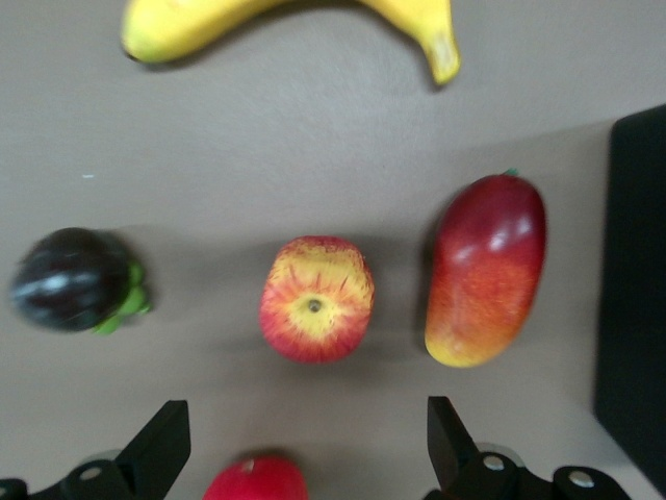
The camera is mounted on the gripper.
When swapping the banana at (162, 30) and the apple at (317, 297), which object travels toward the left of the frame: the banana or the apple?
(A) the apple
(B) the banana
(A)

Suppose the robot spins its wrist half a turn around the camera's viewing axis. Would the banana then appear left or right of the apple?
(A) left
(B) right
(B)

